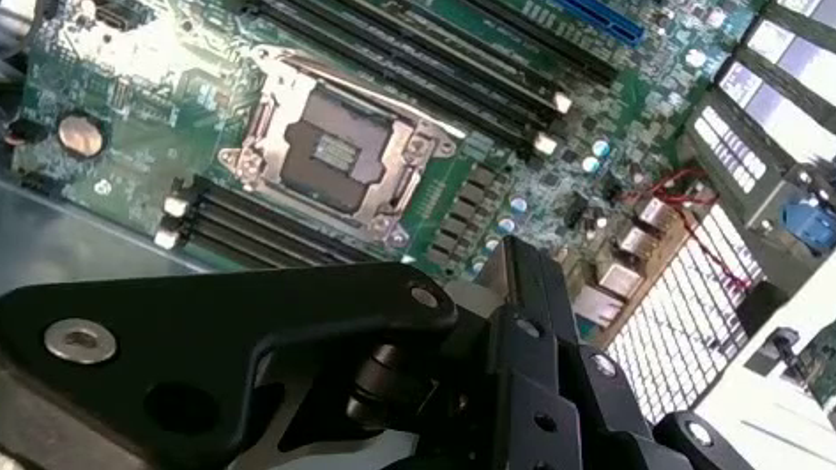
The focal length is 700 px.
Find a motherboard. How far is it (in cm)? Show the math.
Position in the image: (361, 69)
Endpoints: (29, 78), (711, 78)
Apparent span = 711 − 29 = 682 px
Physical span ≈ 32.0 cm
Distance from the camera = focal length × physical span ÷ apparent span = 700 × 32.0 ÷ 682 = 32.8 cm
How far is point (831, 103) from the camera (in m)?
0.231
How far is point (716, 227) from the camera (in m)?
0.304
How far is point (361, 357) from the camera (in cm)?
10.1
